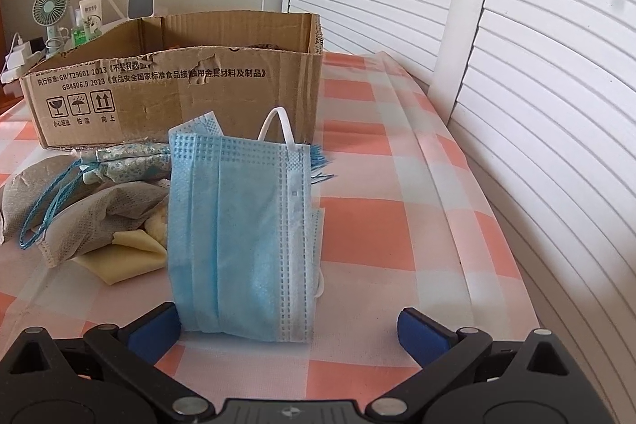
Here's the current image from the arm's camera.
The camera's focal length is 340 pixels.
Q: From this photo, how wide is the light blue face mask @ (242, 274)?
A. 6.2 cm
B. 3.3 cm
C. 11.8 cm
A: A
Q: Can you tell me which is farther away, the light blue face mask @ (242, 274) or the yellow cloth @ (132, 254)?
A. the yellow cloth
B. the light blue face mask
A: A
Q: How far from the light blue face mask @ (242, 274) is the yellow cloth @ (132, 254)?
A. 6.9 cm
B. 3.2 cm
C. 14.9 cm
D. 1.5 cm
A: A
